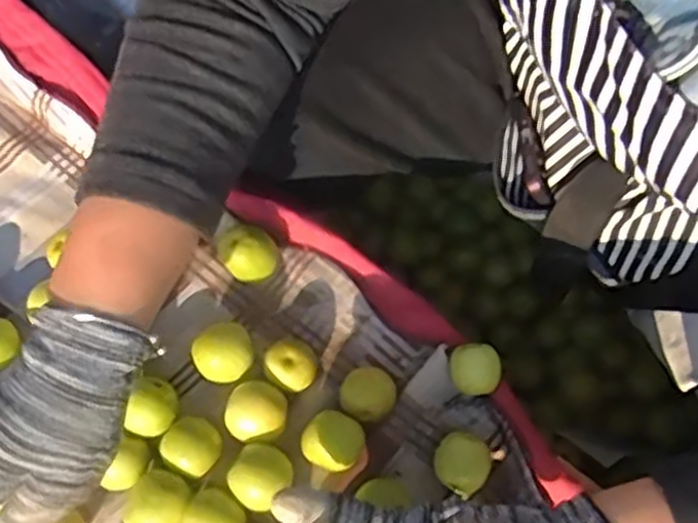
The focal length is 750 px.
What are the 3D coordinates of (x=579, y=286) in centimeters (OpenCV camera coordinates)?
(19.8, 2.2, 63.7)

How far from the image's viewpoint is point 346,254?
47.2cm

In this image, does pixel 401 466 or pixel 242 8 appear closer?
pixel 242 8

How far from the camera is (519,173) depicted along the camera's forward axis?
19.84 inches

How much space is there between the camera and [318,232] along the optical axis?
47.2cm

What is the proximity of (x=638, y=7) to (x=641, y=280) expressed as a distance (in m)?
0.261

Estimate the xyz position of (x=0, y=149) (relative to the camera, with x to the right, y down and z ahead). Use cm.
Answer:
(-23.3, -7.5, 50.2)

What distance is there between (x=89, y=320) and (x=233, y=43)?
0.449 ft

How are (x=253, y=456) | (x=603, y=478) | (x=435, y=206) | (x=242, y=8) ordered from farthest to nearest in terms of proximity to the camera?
(x=435, y=206), (x=603, y=478), (x=253, y=456), (x=242, y=8)

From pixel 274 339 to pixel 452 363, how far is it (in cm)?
10.8

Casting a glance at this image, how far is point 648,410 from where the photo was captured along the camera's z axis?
1.908ft

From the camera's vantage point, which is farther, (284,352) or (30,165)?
(30,165)

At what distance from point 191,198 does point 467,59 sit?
0.229m

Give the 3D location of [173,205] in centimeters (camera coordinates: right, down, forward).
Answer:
(-7.6, -2.4, 32.3)

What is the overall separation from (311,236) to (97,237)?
0.184 metres

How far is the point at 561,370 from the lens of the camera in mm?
614

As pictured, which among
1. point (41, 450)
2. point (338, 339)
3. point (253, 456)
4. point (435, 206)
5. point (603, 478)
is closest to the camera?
point (41, 450)

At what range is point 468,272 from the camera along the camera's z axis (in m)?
0.641

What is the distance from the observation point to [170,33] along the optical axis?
33.3 cm

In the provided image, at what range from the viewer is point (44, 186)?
0.494 m

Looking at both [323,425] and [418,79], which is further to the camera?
[418,79]

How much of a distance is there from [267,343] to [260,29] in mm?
191

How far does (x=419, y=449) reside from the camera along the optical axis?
1.419 ft
